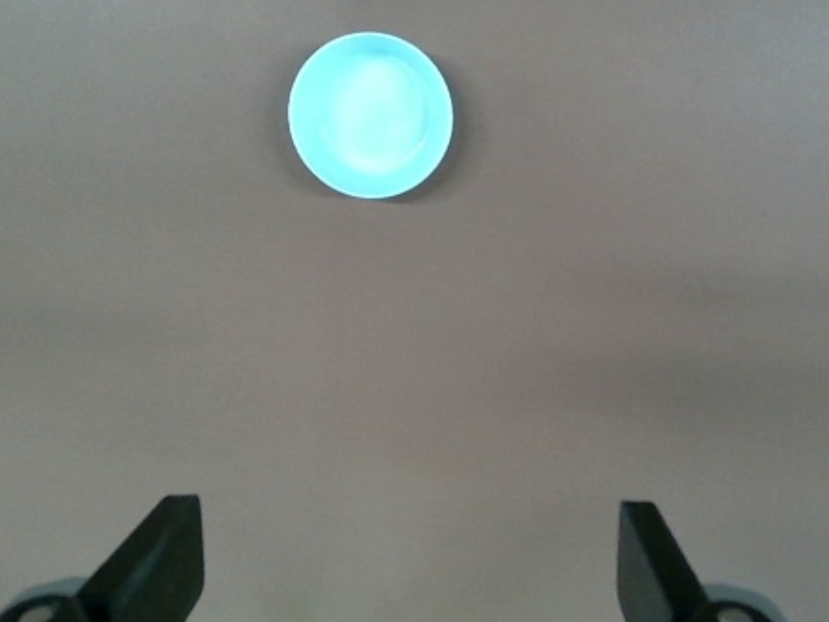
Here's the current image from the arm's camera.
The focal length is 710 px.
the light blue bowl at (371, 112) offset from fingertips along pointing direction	0.411m
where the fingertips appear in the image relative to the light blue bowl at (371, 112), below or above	below
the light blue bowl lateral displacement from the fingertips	0.057m to the left
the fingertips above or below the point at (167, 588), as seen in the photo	above
